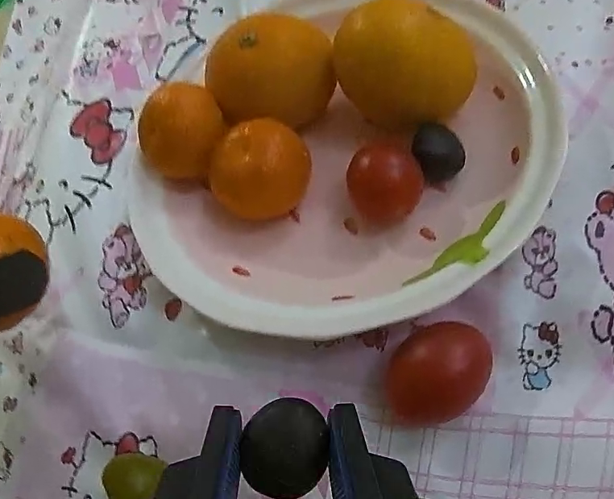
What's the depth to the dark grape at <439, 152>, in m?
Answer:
approximately 0.194 m
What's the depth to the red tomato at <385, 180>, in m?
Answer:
approximately 0.190 m
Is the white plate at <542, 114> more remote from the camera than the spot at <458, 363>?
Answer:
yes
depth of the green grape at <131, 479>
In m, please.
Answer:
approximately 0.169 m
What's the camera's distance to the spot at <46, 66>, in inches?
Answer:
approximately 14.2 in
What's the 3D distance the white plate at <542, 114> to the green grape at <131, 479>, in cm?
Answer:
approximately 21.8 cm
